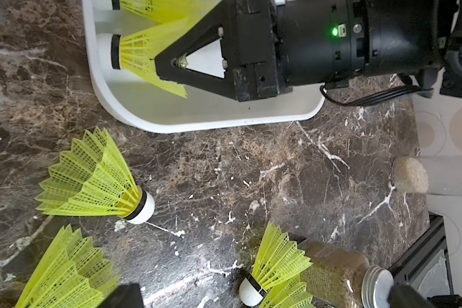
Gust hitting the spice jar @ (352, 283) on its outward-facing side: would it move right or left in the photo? left
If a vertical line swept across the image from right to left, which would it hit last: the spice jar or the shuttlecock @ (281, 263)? the shuttlecock
